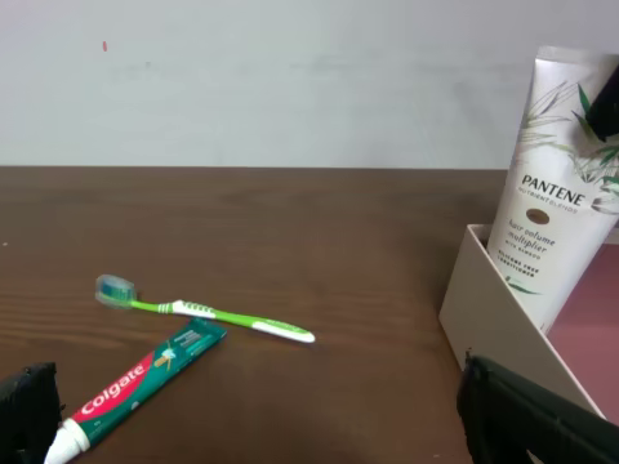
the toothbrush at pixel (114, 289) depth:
35.8 cm
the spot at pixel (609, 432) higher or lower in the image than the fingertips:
Lower
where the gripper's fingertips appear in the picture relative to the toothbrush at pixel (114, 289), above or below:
Below
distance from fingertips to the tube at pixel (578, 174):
21.9 cm
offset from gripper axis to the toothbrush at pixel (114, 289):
Left 11.7 cm, then down 12.8 cm
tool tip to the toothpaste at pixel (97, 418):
19.9 cm
